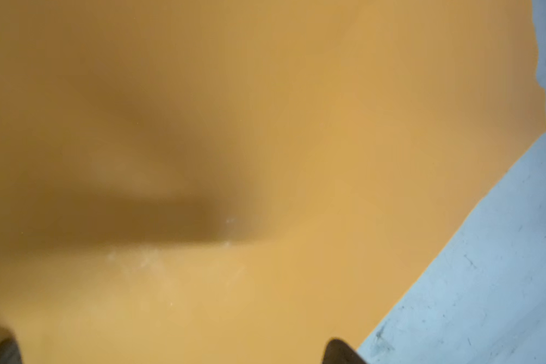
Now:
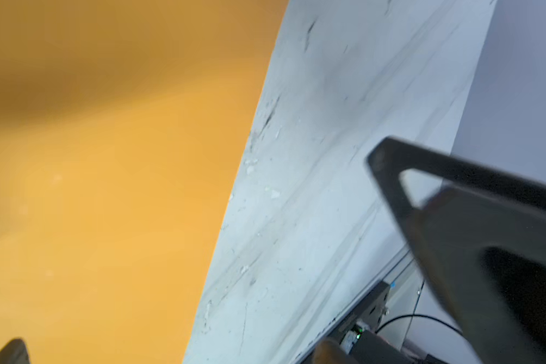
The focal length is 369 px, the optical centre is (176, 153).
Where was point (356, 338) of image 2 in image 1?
out of view
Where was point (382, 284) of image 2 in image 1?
out of view
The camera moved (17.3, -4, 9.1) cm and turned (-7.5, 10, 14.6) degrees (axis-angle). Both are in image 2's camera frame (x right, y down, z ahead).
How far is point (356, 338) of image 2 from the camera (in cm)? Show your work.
In image 1: out of view, so can't triangulate
Depth by eye ≈ 38.6 cm
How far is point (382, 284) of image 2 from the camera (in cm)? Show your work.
In image 1: out of view, so can't triangulate
Depth by eye ≈ 44.7 cm
